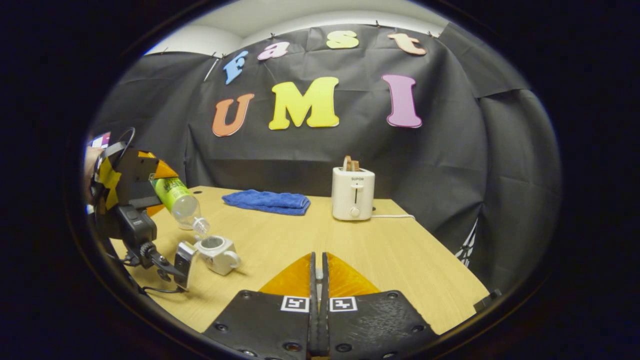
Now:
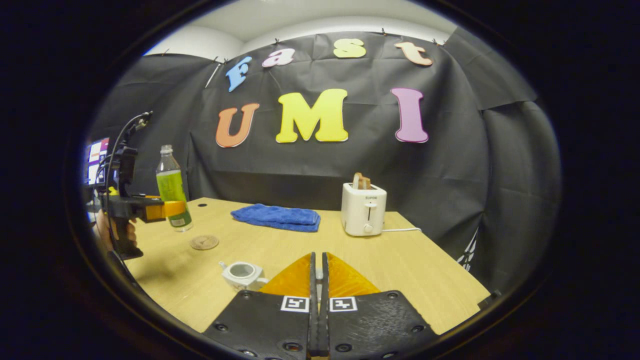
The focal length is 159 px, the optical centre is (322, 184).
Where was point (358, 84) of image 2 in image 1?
[350, 72]
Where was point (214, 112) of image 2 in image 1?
[211, 104]
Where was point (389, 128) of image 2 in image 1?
[381, 113]
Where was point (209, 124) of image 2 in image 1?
[207, 115]
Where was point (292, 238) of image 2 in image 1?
[277, 220]
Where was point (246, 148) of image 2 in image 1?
[240, 136]
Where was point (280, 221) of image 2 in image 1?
[268, 204]
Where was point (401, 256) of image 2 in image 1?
[388, 241]
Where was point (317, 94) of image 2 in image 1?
[309, 83]
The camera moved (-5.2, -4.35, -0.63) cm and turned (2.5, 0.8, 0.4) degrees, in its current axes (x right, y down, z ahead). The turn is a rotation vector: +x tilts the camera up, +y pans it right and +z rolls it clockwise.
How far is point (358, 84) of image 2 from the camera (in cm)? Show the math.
Same point in image 1: (350, 72)
Lens distortion: too large to triangulate
Depth ≈ 61.8 cm
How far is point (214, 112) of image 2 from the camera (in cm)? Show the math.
Same point in image 1: (211, 104)
Lens distortion: too large to triangulate
Depth ≈ 79.1 cm
